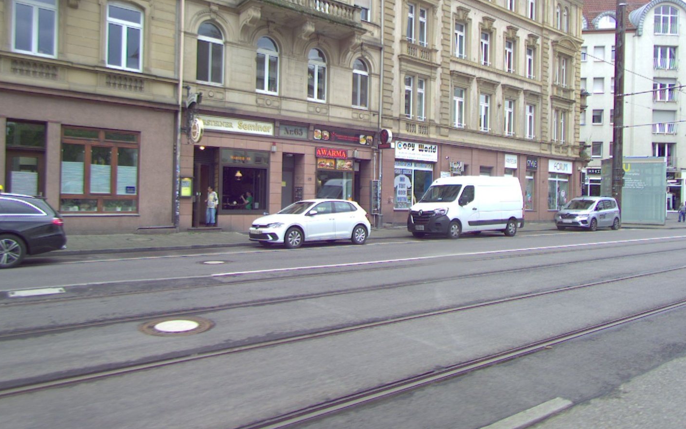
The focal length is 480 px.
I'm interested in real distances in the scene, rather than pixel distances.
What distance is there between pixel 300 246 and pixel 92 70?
28.5ft

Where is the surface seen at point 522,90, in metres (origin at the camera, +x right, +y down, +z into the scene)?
(10.99, -7.33, 29.39)

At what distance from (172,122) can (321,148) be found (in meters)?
6.34

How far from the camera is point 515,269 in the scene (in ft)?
31.1

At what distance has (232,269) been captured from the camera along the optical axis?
8694 mm

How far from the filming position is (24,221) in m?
9.30

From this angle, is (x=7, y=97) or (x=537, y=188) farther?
(x=537, y=188)

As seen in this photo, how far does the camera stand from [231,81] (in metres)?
17.6

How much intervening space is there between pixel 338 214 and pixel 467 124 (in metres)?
14.2

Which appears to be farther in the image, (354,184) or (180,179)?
(354,184)

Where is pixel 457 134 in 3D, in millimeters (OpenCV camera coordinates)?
(6194, -4197, 25954)

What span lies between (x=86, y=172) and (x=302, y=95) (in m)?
8.77

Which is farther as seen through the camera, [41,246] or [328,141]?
[328,141]

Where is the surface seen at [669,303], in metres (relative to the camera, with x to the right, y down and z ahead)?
(4.49, 1.18, 6.84)

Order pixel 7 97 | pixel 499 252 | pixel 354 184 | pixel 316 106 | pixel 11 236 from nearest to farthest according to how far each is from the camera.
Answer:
pixel 11 236 < pixel 499 252 < pixel 7 97 < pixel 316 106 < pixel 354 184

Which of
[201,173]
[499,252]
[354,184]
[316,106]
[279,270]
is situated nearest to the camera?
[279,270]

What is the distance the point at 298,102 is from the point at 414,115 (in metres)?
6.80

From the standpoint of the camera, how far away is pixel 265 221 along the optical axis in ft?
45.0

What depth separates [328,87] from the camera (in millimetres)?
20432

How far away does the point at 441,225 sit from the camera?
59.4ft

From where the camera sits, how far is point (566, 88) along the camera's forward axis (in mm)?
32558

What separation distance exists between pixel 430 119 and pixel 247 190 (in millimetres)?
10265

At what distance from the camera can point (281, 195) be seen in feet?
69.2
